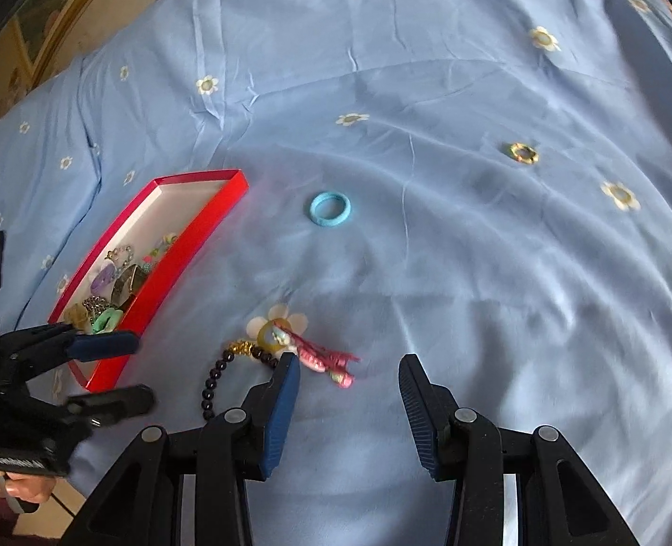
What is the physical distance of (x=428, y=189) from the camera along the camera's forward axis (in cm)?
21.2

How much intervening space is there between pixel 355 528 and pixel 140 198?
482mm

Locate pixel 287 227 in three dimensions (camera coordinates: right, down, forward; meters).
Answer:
(-0.042, -0.039, 0.247)

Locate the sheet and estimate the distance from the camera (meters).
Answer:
(482, 291), 0.155 meters

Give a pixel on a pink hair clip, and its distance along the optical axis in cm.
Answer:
(324, 362), 14.6 cm

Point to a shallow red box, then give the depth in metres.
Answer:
(151, 291), 0.227 metres

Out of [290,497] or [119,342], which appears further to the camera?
[119,342]

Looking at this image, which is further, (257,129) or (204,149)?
(204,149)

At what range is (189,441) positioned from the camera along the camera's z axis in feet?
0.221

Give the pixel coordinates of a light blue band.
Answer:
[331, 209]

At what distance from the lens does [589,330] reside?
0.115 metres

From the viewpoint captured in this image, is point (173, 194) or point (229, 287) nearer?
point (229, 287)

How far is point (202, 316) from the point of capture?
20.8cm

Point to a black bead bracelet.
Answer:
(211,384)

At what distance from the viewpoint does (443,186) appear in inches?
8.48

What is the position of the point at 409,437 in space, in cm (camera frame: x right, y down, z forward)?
(3.4, 7.6, 11.6)

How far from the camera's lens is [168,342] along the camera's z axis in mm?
199

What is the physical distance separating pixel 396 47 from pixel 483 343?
1.421ft

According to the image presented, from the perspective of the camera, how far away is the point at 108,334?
15.4 cm

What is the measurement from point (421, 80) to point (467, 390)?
1.286ft

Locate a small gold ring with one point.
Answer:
(524, 153)

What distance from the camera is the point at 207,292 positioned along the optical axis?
22.5 centimetres

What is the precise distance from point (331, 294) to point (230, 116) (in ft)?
1.486
